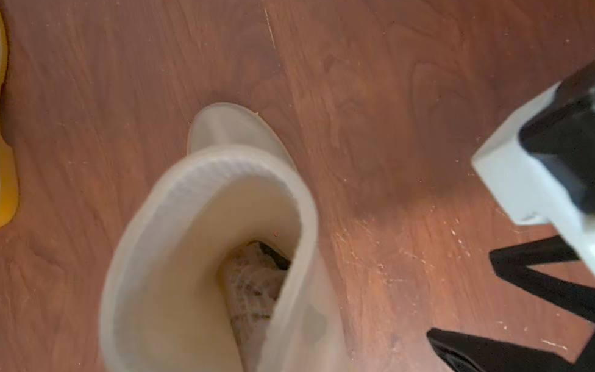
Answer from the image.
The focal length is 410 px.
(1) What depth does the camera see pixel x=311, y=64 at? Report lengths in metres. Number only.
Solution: 0.362
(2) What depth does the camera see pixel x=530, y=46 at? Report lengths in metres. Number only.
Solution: 0.364
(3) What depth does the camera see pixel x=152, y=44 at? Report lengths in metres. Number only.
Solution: 0.363
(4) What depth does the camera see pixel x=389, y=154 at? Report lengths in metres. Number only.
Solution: 0.353
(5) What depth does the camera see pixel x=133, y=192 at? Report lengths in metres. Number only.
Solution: 0.348
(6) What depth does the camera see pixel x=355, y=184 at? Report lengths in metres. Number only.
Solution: 0.350
